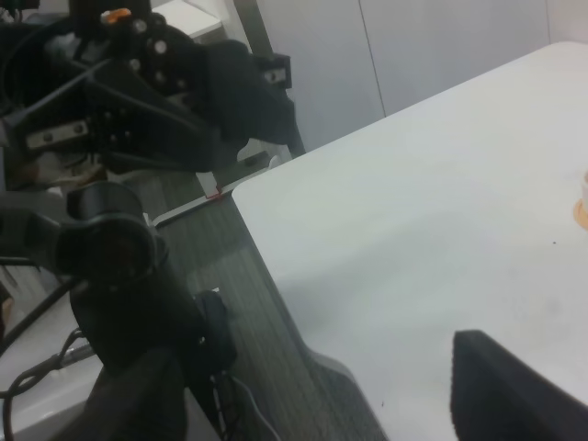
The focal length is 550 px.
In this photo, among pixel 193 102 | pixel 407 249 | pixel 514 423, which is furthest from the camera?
pixel 407 249

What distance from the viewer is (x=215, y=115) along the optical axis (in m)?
0.323

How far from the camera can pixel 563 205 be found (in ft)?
1.854

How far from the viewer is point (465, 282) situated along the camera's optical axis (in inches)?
20.17

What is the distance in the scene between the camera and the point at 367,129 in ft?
2.859

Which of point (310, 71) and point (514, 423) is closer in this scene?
point (514, 423)

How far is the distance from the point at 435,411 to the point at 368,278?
0.574 feet

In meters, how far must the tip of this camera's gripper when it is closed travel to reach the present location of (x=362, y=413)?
0.326

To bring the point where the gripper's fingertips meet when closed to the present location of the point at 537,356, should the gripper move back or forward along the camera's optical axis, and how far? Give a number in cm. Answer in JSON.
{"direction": "forward", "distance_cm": 29.9}

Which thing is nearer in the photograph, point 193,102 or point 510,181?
point 193,102

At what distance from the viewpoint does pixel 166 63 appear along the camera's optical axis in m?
0.318

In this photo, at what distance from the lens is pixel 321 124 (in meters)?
1.703

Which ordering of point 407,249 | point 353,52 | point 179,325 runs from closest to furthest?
point 179,325
point 407,249
point 353,52

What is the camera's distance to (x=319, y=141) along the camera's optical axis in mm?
1755

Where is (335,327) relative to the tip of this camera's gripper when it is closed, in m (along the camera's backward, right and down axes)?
(-0.392, 0.036, 0.065)

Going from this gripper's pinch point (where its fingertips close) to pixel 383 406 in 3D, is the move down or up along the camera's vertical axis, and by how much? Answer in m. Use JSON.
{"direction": "down", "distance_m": 0.107}

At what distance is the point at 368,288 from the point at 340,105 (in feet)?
3.662

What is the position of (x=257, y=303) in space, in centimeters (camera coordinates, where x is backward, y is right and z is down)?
(-179.4, -11.2, 25.8)

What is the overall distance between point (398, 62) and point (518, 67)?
0.459 meters

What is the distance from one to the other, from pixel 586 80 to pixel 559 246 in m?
0.390

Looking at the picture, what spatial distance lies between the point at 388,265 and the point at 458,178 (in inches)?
6.93

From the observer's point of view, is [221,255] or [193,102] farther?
[221,255]

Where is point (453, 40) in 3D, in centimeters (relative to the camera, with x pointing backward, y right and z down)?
(-115.1, 33.2, -37.7)

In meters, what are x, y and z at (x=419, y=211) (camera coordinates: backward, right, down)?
(-0.634, 0.146, -0.014)

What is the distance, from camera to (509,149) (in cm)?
69.1

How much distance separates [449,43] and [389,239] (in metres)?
0.717

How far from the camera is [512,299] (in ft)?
1.563
